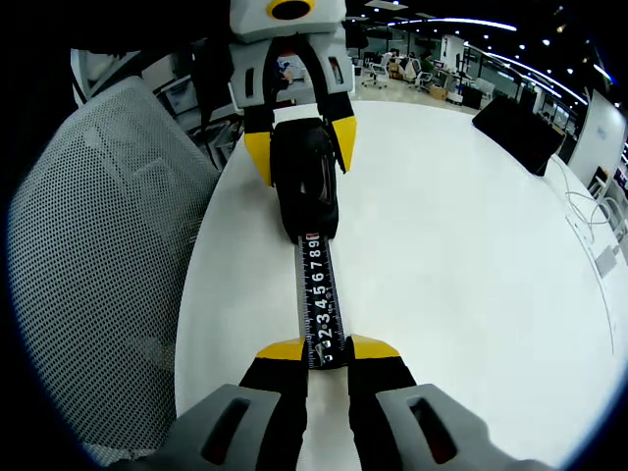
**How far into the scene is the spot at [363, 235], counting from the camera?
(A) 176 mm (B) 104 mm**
(A) 176 mm

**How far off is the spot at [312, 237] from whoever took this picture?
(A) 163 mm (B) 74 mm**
(A) 163 mm

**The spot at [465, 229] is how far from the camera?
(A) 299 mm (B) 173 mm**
(B) 173 mm

